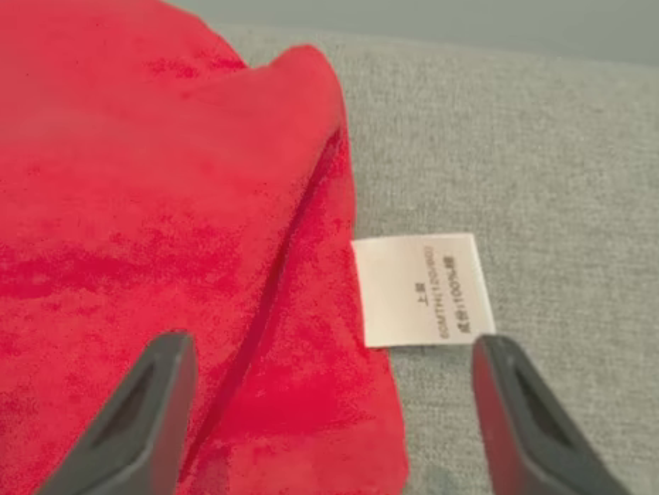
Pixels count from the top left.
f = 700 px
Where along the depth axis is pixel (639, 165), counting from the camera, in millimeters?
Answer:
~209mm
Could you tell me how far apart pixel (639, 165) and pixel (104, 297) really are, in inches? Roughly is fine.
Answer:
~6in
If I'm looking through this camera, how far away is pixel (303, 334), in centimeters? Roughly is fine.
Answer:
~16cm
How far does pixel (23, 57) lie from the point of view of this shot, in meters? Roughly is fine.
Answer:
~0.18m
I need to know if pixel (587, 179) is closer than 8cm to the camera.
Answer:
no
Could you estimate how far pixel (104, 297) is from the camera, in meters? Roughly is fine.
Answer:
~0.13m
